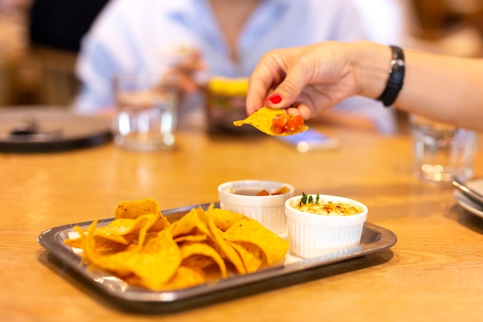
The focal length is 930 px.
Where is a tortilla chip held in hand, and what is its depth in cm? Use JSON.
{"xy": [274, 122], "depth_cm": 85.0}
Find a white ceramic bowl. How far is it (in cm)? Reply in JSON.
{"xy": [322, 228], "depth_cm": 75.8}
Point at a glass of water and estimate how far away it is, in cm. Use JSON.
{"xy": [145, 112], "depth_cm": 127.2}
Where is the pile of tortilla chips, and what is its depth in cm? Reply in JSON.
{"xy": [177, 246], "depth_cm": 72.4}
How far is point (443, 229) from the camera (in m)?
0.891
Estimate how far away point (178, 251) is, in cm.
71.0
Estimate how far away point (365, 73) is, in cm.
100.9
